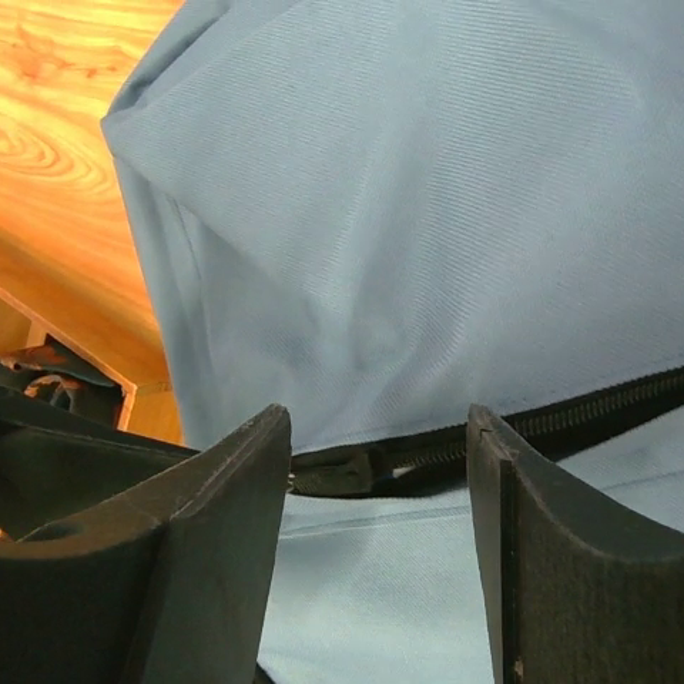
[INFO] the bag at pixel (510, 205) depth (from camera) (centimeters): 16
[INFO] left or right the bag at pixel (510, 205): right
